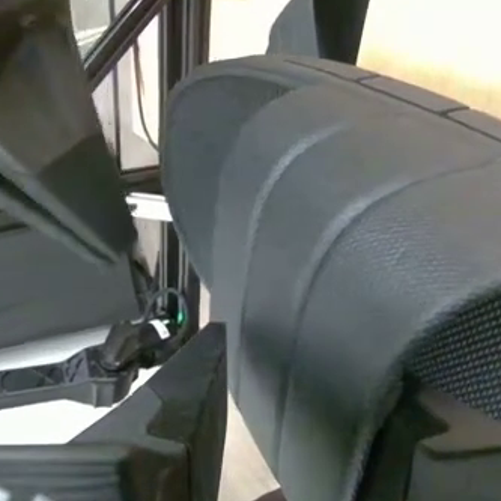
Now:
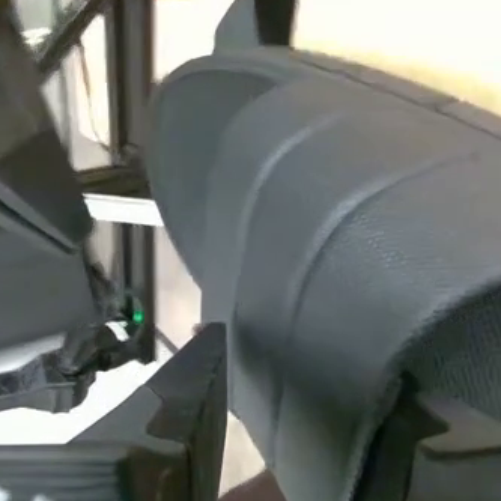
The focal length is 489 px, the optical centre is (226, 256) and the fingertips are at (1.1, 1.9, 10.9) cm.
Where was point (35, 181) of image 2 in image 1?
[78, 189]
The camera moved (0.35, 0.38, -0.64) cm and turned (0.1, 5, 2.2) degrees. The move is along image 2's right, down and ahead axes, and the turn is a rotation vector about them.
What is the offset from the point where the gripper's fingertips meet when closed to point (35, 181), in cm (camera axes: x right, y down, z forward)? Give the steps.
Match in image 1: (78, 189)
Lens distortion: small, but the parallax is too slight for a reliable depth
Depth by eye ≈ 12.7 cm
Right of the camera = (x - centre x) * depth / focal length = (35 - 226) * 12.7 / 489 = -5.0 cm
Down from the camera = (y - centre y) * depth / focal length = (181 - 256) * 12.7 / 489 = -1.9 cm
Offset = (right, down, depth) - fingertips = (-5.0, -1.9, 12.7) - (1.1, 1.9, 10.9) = (-6.1, -3.8, 1.8) cm
Between the fingers? no
